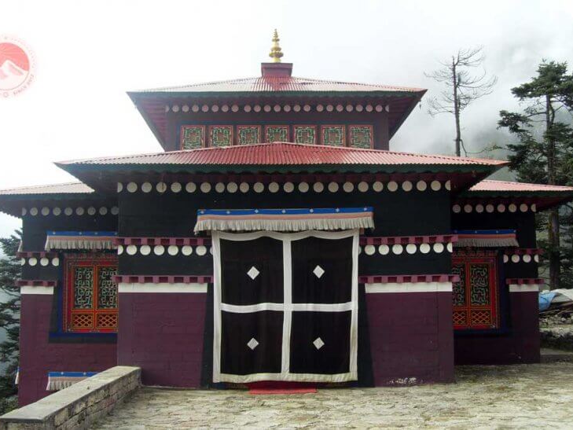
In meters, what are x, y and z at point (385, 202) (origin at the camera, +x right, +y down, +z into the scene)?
(1.53, -0.19, 8.78)

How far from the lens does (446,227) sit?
878 cm

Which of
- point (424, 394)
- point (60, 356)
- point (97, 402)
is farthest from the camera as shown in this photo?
point (60, 356)

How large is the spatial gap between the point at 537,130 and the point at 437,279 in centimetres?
7748

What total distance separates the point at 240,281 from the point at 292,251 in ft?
2.91

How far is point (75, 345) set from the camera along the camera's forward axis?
1068 cm

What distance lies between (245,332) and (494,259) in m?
5.54

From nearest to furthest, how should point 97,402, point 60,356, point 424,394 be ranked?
point 97,402 < point 424,394 < point 60,356

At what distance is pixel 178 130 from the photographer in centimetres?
1164

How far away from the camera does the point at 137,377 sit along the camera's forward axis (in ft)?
27.1

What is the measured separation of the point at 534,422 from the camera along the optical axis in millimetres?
6373

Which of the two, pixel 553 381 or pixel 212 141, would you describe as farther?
pixel 212 141

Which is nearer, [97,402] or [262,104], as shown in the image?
[97,402]

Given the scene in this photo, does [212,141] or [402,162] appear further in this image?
[212,141]

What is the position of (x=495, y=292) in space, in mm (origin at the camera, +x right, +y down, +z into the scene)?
(4096, 1525, 11207)

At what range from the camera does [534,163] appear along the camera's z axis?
80.5 ft

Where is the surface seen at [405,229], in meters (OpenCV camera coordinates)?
(1.82, 0.22, 8.74)

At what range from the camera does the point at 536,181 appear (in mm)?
24250

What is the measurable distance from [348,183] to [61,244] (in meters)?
5.77

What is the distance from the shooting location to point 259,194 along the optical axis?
28.7ft

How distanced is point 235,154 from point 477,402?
4986mm

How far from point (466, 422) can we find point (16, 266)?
29.7 m

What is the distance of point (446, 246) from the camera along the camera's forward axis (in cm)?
869
